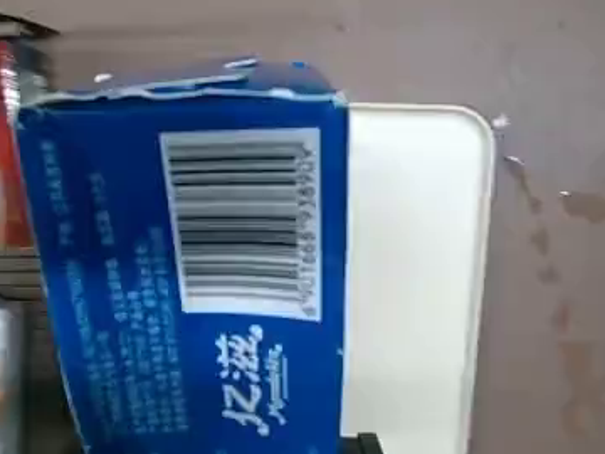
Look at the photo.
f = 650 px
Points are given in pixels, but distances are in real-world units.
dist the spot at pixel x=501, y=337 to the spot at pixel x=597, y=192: 0.139 metres
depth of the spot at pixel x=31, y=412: 0.577 metres
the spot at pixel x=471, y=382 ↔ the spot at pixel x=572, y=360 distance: 0.085 metres
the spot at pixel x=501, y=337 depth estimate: 0.550 metres
